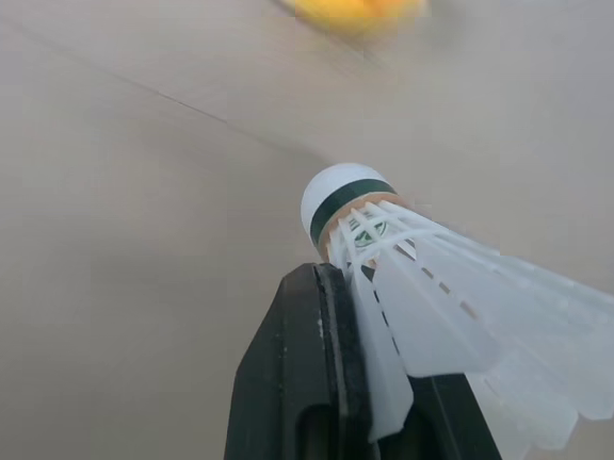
Which is closest to the camera between point column 279, row 140 and point column 290, row 331? point column 290, row 331
Which is closest to the camera between point column 355, row 184 and point column 348, row 307? point column 348, row 307
Which is closest to the camera between point column 240, row 367 and point column 396, row 239? point column 240, row 367
Estimate the distance between the camera and point column 365, row 265. (Unit: cm) 8.2
How far do you reckon point column 279, row 140 is from point column 290, row 331, in cm? 12.1
